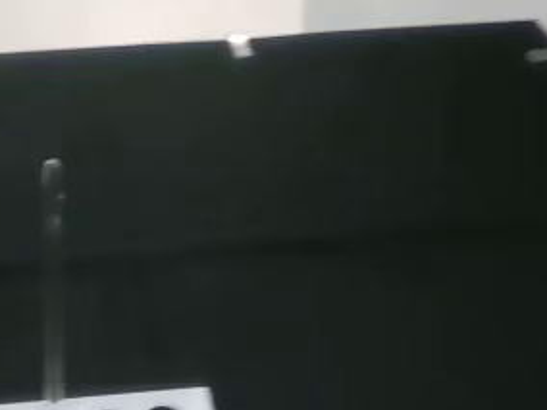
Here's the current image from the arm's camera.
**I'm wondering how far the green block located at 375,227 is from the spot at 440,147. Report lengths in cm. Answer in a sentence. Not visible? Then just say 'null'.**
null

**I want to know how far the rod located at 52,278 is from the camera. Report lengths in cm. Tell me briefly. Not visible? Then just say 'null'.**
Maybe 60 cm.

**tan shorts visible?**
nope

**Give me the range from the camera to the spot at 54,110. Report lengths in cm. Answer in a sentence.**
Its depth is about 107 cm.

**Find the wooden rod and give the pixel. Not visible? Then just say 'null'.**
null

